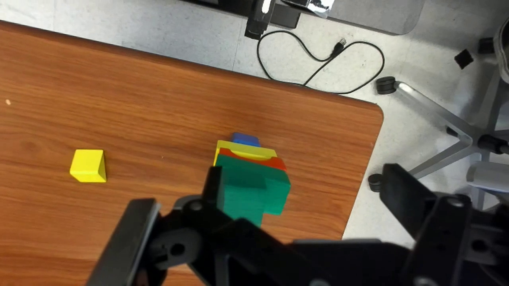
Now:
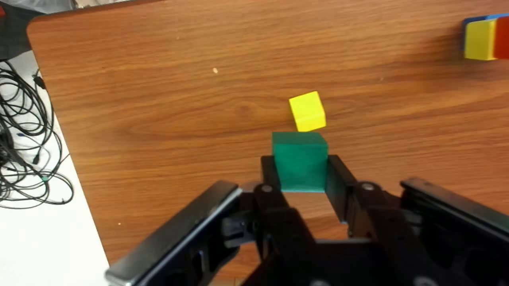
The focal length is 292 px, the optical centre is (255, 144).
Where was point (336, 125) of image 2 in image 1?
[117, 184]
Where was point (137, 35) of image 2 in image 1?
out of view
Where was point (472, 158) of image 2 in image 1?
hidden
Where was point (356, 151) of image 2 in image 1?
hidden
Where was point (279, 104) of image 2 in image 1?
[66, 151]
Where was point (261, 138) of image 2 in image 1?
[43, 176]
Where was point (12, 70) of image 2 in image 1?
out of view
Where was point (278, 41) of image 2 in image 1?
[75, 97]
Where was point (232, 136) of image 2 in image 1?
[13, 166]
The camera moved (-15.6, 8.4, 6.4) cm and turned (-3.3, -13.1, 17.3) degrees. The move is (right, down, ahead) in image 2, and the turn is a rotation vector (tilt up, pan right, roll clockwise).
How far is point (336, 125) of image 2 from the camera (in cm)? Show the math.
Match in image 1: (117, 184)
Lens distortion: small
Corrected for the turn = (117, 184) rotated by (3.3, 13.1, -17.3) degrees = (206, 191)
Parallax in x = 206 - 336 = -130 px
Pixels from centre = 206 - 255 = -49 px
Depth = (focal length * move right - pixels from centre * move ahead) / parallax = (292 * (-15.6) - (-49) * 6.4) / (-130) = (-4555.2 - (-313.6)) / (-130) = -4241.6 / (-130) = 32.6 cm
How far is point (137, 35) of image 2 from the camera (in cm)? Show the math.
Match in image 1: out of view, so can't triangulate
Estimated depth ≈ 30.5 cm
